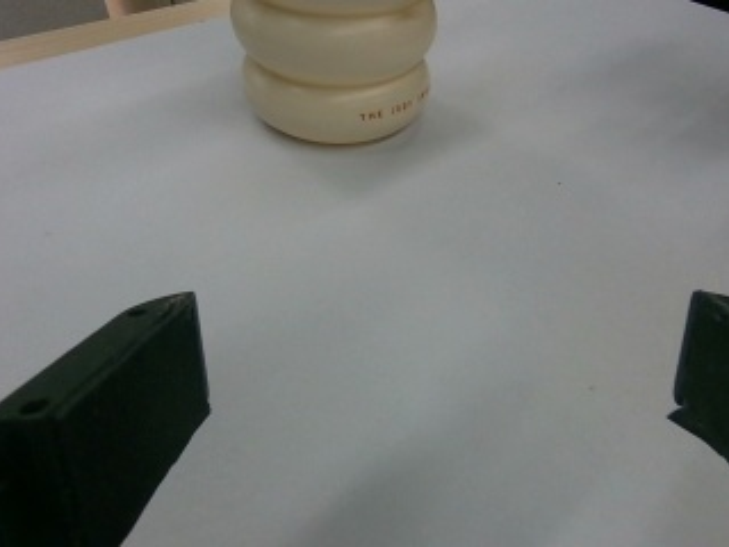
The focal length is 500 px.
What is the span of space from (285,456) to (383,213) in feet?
0.399

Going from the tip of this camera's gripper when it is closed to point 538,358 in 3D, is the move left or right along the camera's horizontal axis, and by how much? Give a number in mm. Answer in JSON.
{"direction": "right", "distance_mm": 47}

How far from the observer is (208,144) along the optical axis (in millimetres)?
269

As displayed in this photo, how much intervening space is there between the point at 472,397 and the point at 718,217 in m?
0.172

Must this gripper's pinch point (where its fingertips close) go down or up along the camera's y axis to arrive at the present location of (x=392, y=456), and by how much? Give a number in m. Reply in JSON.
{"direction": "down", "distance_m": 0.050}

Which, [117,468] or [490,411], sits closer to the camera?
[117,468]

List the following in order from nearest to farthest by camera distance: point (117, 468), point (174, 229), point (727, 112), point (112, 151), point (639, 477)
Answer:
point (117, 468)
point (639, 477)
point (174, 229)
point (112, 151)
point (727, 112)

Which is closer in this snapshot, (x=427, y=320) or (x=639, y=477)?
(x=639, y=477)

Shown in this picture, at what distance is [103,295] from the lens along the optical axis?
198 mm

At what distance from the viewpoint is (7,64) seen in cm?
35.2

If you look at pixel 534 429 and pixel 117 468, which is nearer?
pixel 117 468

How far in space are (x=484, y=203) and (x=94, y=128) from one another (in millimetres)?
212

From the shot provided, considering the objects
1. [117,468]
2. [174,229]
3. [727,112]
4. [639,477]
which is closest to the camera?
[117,468]

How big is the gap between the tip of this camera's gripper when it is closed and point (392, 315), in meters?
0.082

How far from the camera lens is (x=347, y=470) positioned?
0.500 ft

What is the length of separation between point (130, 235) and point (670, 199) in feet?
0.862

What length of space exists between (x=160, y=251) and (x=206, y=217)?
0.087 ft

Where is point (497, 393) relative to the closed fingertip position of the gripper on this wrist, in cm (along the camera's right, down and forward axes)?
(2.9, 3.4, 5.8)

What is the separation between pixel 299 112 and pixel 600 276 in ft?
0.540

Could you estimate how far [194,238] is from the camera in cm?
22.1

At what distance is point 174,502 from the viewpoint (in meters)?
0.146

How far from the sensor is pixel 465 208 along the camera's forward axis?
238 millimetres

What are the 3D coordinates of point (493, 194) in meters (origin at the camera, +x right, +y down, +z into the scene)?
(0.065, -0.040, 0.246)

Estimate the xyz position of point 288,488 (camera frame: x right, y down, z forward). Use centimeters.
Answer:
(-2.2, 6.4, 14.9)

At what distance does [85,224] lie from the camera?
0.738 feet

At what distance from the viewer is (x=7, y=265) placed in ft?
0.680

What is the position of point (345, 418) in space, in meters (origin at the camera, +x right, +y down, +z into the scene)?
(-0.006, 0.048, 0.164)
